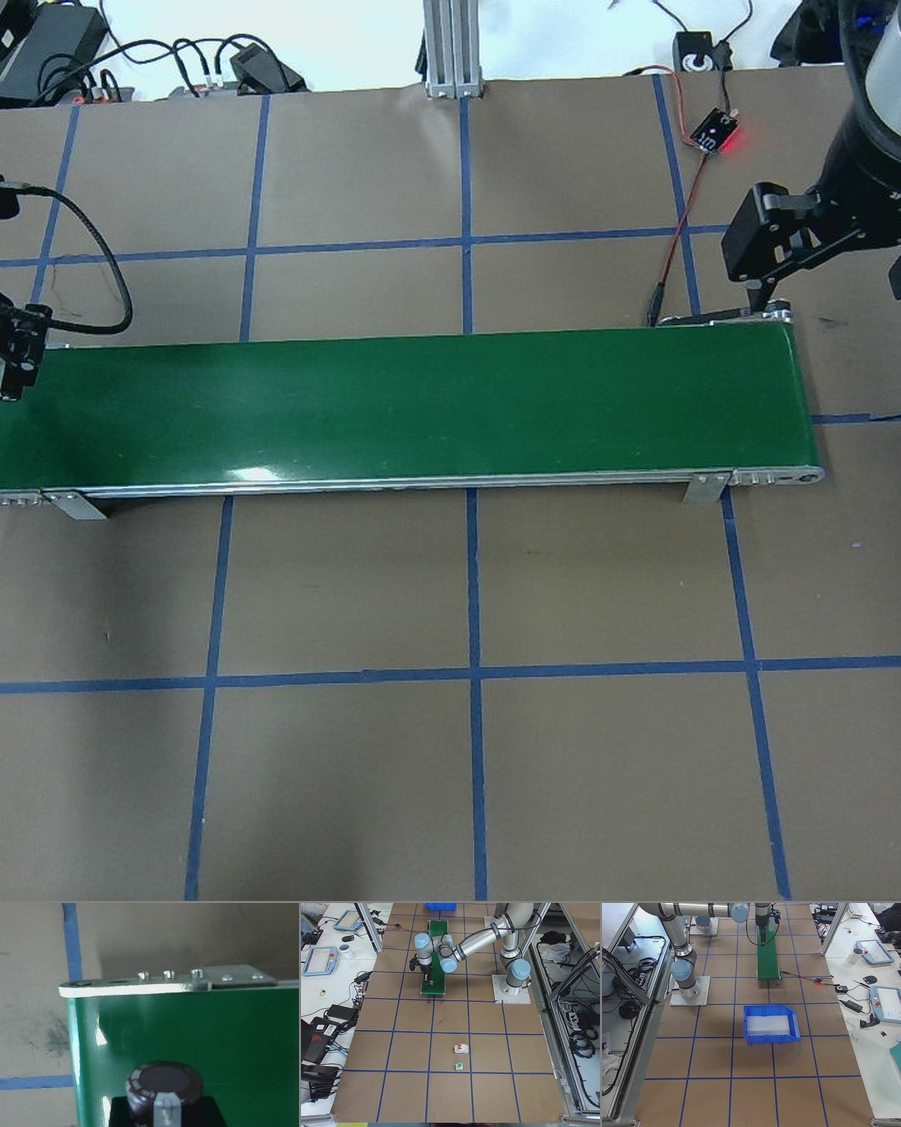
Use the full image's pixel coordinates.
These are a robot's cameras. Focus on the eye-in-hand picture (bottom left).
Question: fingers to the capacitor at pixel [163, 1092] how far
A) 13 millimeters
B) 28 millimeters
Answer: B

